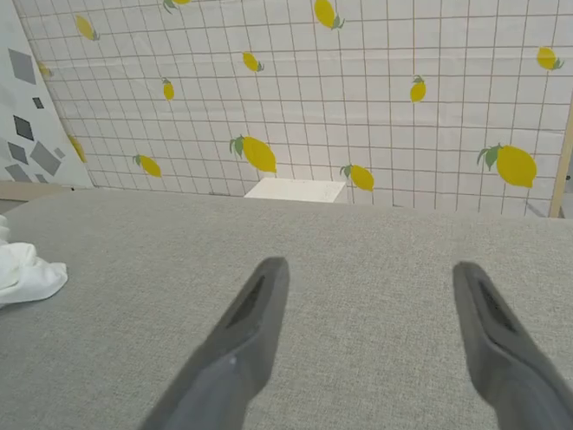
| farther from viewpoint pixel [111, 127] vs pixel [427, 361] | pixel [111, 127] |
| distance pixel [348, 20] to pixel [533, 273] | 669 millimeters |
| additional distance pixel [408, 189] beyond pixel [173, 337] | 636 millimeters |
